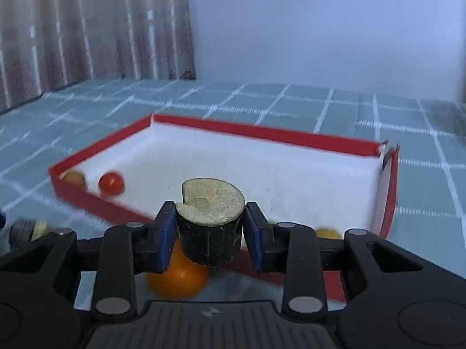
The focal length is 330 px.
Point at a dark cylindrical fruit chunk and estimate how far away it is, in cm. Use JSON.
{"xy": [210, 225], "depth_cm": 11.5}
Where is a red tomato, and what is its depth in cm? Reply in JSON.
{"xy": [112, 183], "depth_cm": 31.6}
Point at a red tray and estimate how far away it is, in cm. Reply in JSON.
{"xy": [391, 185], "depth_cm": 25.5}
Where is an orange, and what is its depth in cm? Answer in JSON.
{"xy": [176, 275], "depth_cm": 19.3}
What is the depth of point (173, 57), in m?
1.479
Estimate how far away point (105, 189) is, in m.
0.314
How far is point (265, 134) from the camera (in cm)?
38.4
